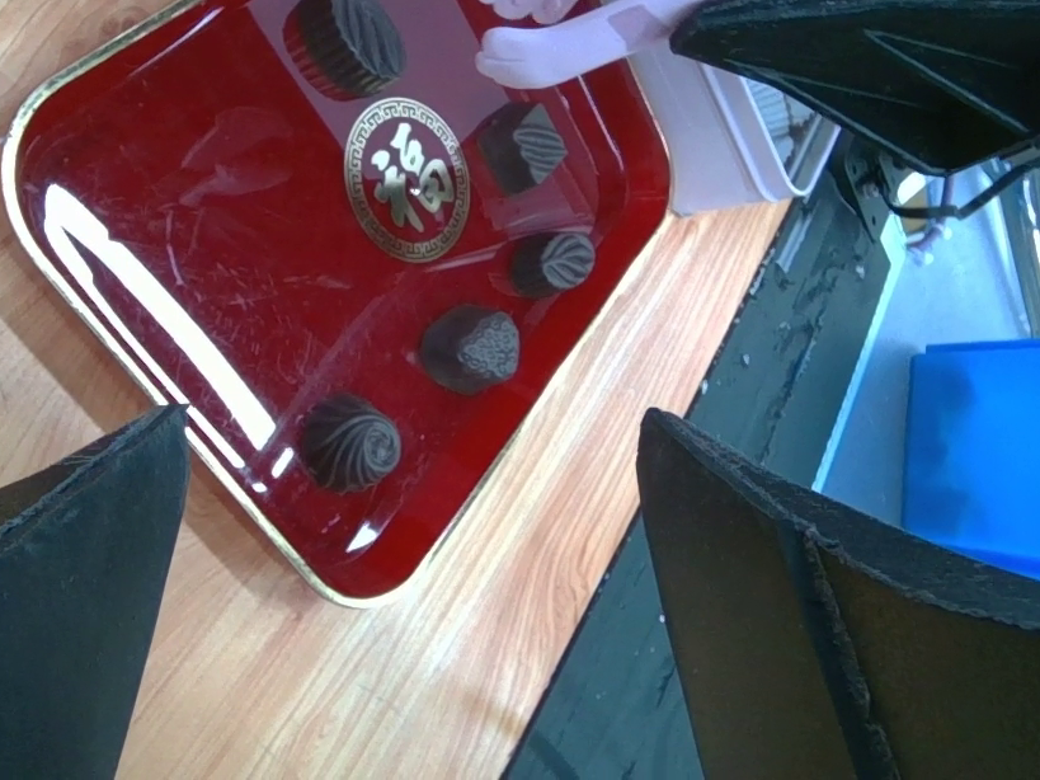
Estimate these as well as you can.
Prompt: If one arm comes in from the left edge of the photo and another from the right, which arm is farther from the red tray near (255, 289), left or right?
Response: right

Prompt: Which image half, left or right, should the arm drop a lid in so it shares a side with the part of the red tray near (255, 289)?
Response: left

